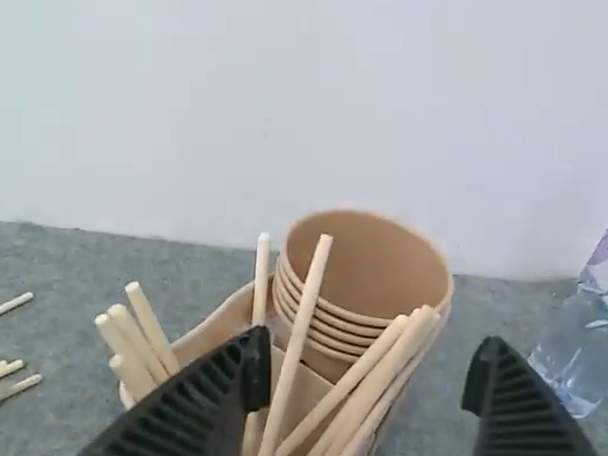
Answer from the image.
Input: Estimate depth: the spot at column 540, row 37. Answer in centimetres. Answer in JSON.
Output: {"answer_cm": 44.8}
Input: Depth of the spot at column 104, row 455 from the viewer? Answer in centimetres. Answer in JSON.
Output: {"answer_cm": 8.2}
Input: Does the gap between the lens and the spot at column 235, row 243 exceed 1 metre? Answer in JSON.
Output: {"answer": false}
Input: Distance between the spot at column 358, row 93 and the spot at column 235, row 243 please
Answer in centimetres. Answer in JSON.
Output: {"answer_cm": 19.2}
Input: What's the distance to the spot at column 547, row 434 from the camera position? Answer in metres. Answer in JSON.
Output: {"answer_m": 0.089}
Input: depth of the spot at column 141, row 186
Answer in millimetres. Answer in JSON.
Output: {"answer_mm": 495}
